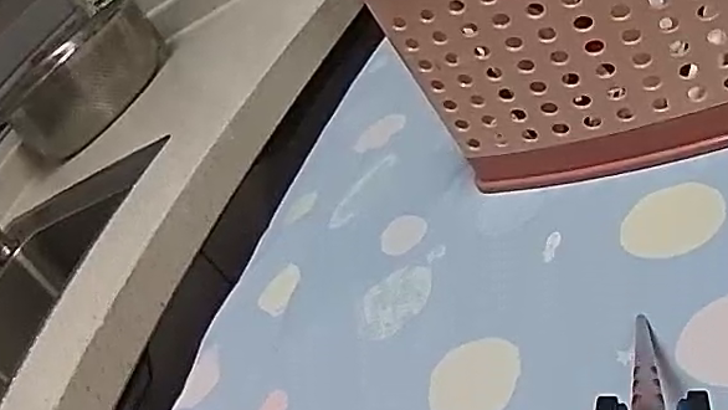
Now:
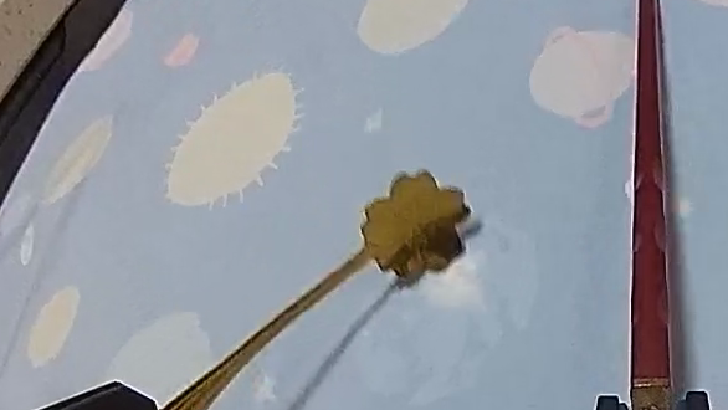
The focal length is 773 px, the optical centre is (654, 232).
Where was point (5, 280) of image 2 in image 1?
out of view
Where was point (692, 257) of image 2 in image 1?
out of view
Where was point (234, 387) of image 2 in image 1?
out of view
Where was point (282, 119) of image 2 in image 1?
out of view
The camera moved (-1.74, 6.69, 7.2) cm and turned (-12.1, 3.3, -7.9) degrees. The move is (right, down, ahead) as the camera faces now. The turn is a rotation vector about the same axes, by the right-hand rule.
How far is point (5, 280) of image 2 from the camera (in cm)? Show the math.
In image 1: out of view, so can't triangulate
Estimated depth ≈ 24.9 cm
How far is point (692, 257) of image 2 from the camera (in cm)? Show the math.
In image 1: out of view, so can't triangulate
Estimated depth ≈ 18.0 cm
